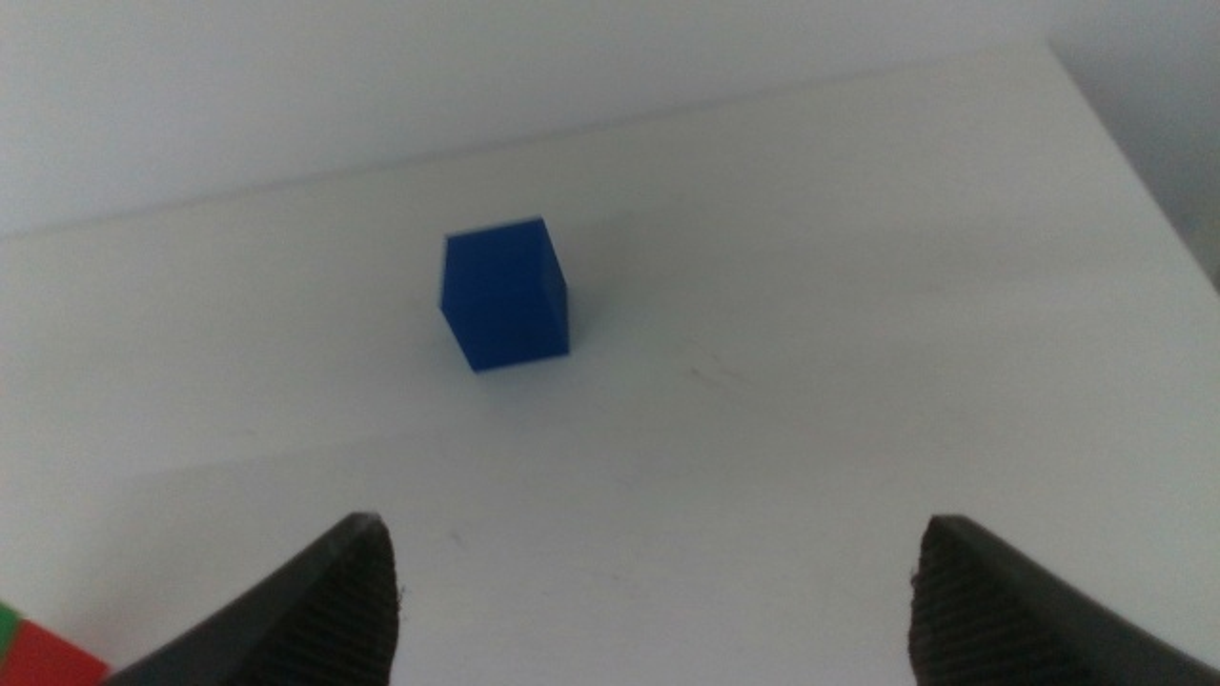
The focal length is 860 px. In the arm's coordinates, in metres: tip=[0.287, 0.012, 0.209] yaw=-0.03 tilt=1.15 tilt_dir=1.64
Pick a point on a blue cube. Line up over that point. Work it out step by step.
Blue cube: at (502, 288)
Going straight down, the gripper lands: below the image
Offset right in the image ≈ -0.085 m
Offset up in the image ≈ 0.236 m
Image right, in the arm's axes = (cos(yaw), sin(yaw)) = (cos(-0.03), sin(-0.03)) = (1.000, -0.030)
Image up, in the arm's axes = (-sin(yaw), cos(yaw)) = (0.030, 1.000)
Move = offset right * image right + offset up * image up = -0.085 * (1.000, -0.030) + 0.236 * (0.030, 1.000) = (-0.078, 0.239) m
Target = tip + move = (0.287, 0.012) + (-0.078, 0.239) = (0.209, 0.251) m
Length of the move = sqrt((-0.078)^2 + 0.239^2) = 0.251 m
Lined up before the move (within 0.02 m)? 0.251 >= 0.02, so no
